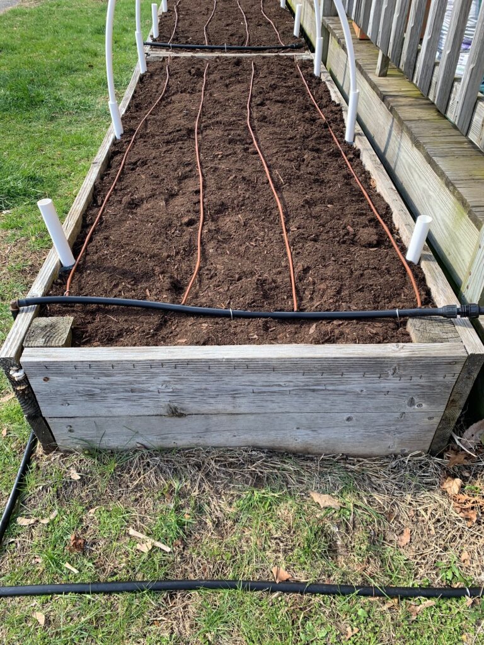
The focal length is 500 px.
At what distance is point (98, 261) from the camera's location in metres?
2.63

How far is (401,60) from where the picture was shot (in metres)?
3.33

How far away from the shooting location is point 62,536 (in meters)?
1.97

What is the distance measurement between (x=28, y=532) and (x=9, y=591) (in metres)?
0.23

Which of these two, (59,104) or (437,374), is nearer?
(437,374)

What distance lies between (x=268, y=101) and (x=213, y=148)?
99 cm

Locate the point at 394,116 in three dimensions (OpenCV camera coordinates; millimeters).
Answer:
(1005, -1353, 3256)

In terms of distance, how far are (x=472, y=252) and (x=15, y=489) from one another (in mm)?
2260

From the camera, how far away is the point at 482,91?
345 centimetres

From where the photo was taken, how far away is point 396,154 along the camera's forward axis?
3.28 metres

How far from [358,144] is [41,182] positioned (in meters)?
2.67

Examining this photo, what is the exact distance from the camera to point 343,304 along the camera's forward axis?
7.59 ft

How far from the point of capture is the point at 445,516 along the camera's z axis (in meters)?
2.01

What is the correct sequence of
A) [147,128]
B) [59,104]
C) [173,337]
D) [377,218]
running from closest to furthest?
[173,337] < [377,218] < [147,128] < [59,104]

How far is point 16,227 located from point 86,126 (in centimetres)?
192

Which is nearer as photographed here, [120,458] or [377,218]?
[120,458]

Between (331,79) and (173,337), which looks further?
(331,79)

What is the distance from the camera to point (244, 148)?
355cm

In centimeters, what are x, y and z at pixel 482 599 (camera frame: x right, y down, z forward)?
(86, 100, 178)

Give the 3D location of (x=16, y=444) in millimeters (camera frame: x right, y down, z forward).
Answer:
(-1062, 575, 2334)

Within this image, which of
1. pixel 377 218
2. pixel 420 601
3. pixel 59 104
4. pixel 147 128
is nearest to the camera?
pixel 420 601

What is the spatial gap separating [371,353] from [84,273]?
150 cm

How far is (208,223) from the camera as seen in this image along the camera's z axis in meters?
2.88
